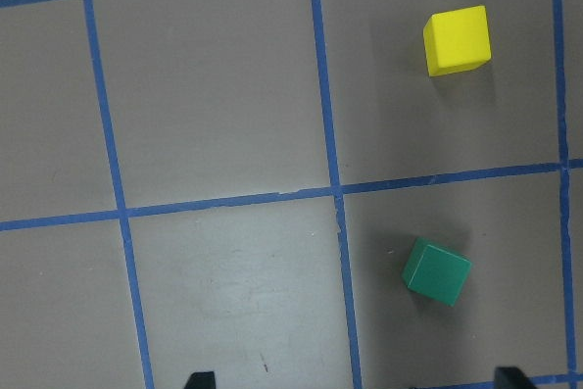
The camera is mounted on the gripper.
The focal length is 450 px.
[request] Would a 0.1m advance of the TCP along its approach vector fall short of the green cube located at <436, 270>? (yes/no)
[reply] yes
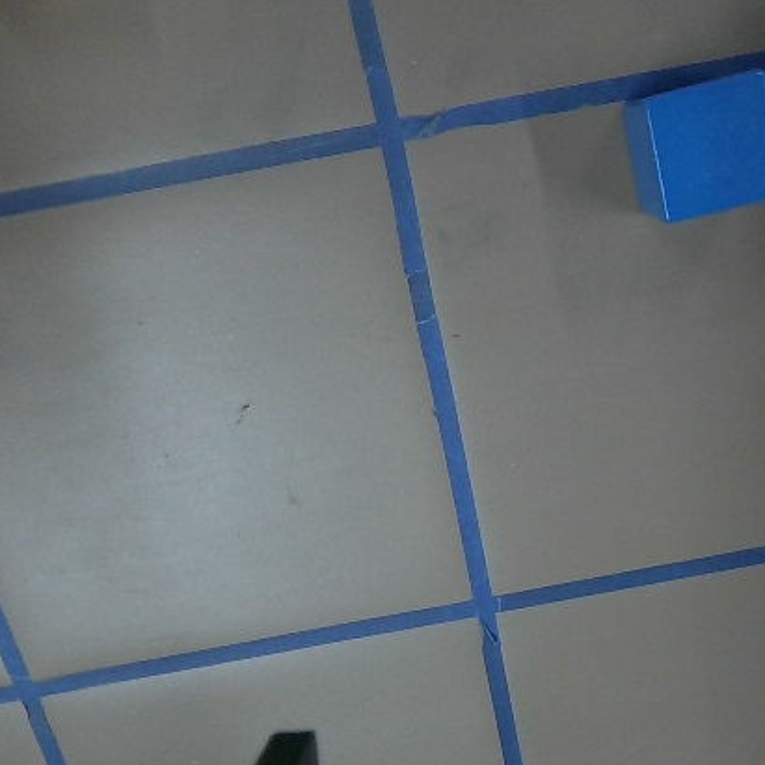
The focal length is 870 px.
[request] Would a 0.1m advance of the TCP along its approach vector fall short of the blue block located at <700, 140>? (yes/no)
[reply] yes
